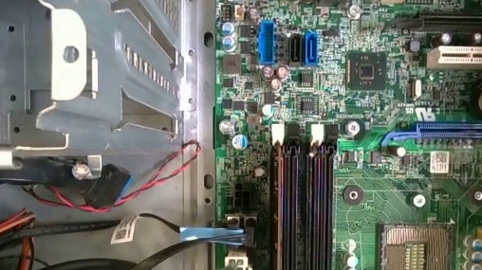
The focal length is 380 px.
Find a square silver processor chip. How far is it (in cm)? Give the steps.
Position in the image: (416, 250)
Edge pixels: (380, 259), (450, 259)
Apparent size = 450 - 380 = 70 px
Physical size ≈ 4.2 cm
Distance from the camera = focal length * physical size / apparent size = 380 * 4.2 / 70 = 22.8 cm
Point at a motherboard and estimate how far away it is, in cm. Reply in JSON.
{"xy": [386, 145], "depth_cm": 21.9}
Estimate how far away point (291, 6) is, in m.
0.212
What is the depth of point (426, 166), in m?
0.220
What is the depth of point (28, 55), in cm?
22.4
